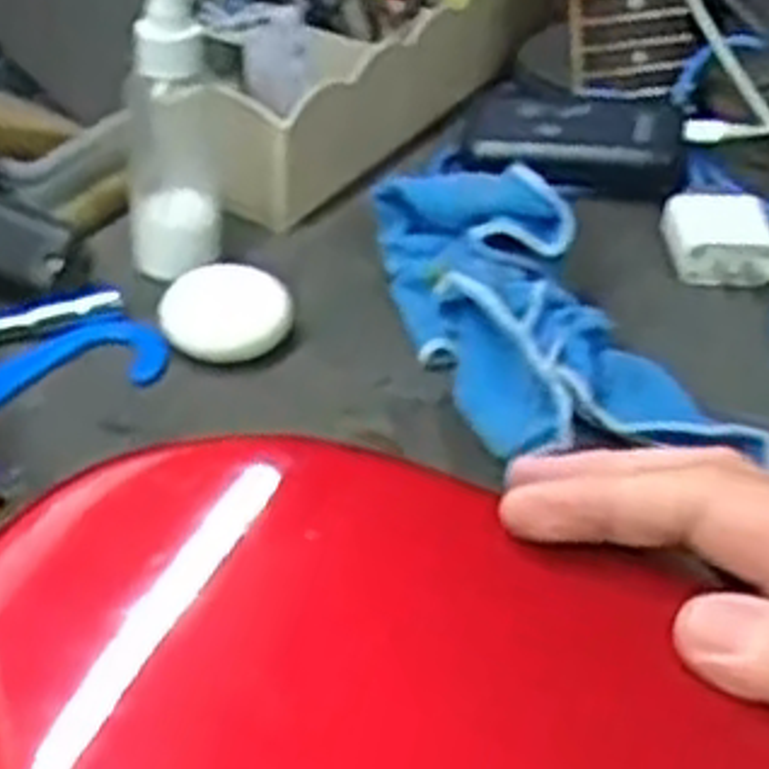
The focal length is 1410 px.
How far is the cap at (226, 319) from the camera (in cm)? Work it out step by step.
Edge pixels: (156, 313), (295, 313)
Physical span ≈ 6.0 cm
Span in pixels = 295 - 156 = 139 px
Depth = focal length · physical span / span in pixels = 1410 · 6.0 / 139 = 60.9 cm
